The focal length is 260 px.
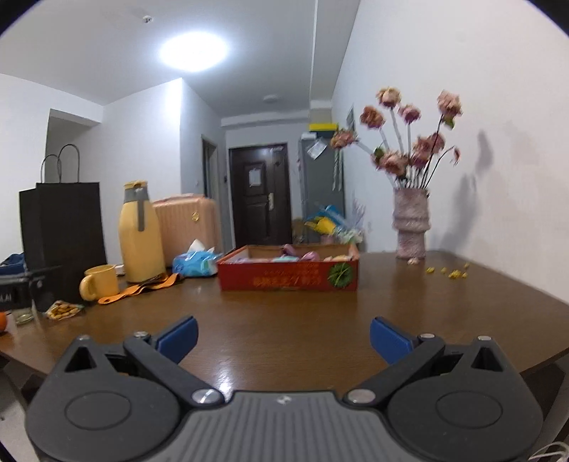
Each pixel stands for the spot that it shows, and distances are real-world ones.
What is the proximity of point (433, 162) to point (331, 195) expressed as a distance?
246.9 cm

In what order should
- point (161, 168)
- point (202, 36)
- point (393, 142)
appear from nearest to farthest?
1. point (393, 142)
2. point (202, 36)
3. point (161, 168)

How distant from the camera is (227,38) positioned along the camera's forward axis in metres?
1.964

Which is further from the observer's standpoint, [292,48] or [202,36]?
[292,48]

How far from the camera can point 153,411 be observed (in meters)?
0.046

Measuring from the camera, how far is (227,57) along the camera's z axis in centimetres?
235.7

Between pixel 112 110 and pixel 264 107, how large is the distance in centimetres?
262.5

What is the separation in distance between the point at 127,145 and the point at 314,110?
111.47 inches

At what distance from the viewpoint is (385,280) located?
629 millimetres

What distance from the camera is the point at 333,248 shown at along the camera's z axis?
784 millimetres

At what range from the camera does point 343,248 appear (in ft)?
2.551

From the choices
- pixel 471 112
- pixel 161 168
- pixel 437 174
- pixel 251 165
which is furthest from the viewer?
pixel 251 165

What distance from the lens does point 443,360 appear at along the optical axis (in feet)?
0.248

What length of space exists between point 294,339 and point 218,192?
179.70 inches

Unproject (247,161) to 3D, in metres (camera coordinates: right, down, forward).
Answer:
(-0.777, -1.906, 5.062)

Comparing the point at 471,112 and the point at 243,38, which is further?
the point at 243,38

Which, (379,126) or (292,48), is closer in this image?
(379,126)

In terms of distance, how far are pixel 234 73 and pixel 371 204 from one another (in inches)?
98.09

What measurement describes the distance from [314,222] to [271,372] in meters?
3.062

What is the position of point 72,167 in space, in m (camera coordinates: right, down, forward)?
(-3.299, -1.376, 2.921)

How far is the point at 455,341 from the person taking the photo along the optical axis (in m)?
0.312

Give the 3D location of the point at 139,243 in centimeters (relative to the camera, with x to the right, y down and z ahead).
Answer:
(-44.1, -3.8, 70.8)

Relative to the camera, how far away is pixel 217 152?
175.49 inches
